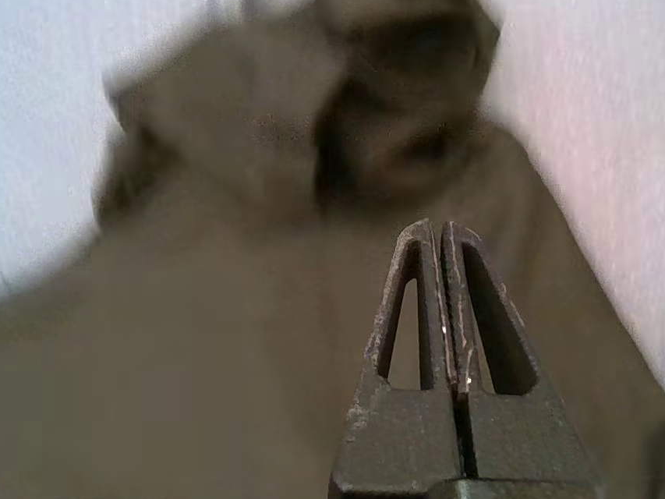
1. Let me know the depth of the point at <192, 235>.
[A] 20 cm
[B] 43 cm
A
2. In this image, which is closer: the point at <81, 238> or the crumpled sleeve at <360, 127>?
[A] the point at <81, 238>
[B] the crumpled sleeve at <360, 127>
B
3. Determine whether the point at <592, 365> or the point at <159, 170> is closer to the camera.
[A] the point at <159, 170>
[B] the point at <592, 365>
B
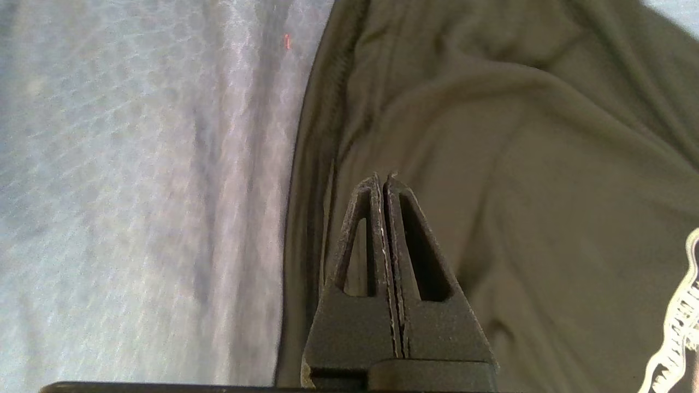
4. Let me know the depth of the bed at <136, 191>.
[A] 8 cm
[B] 14 cm
[C] 24 cm
B
5. In this image, which is closer: the garment at <519, 163> or the point at <317, 357>?
[A] the point at <317, 357>
[B] the garment at <519, 163>
A
6. Determine whether the point at <37, 355> or the point at <480, 240> is closer to the camera.
[A] the point at <480, 240>
[B] the point at <37, 355>
B
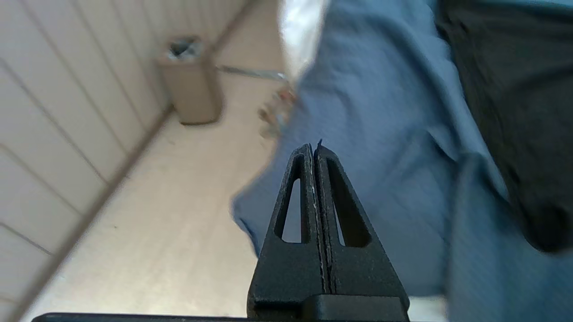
7. Let me know the depth of the garment at <515, 90>.
[A] 28 cm
[B] 61 cm
[C] 13 cm
[D] 133 cm
A
8. In this image, which is closer: the point at <64, 278> or the point at <486, 161>?
[A] the point at <486, 161>
[B] the point at <64, 278>
A
9. Determine whether the point at <201, 126> or the point at <168, 63> is closer to the camera.
[A] the point at <201, 126>
[B] the point at <168, 63>
B
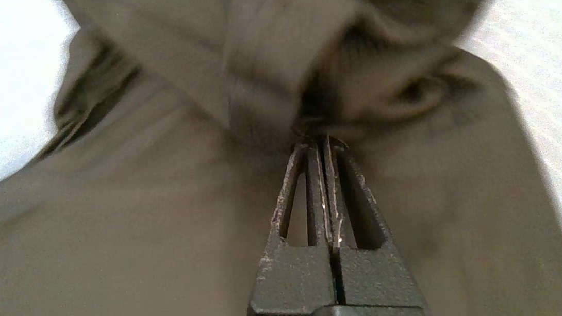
10. Let me know the depth of the point at <180, 256>.
[A] 27 cm
[B] 16 cm
[C] 45 cm
B
11. In this image, which is closer: the point at <309, 142> or the garment at <113, 201>?
[A] the garment at <113, 201>
[B] the point at <309, 142>
B
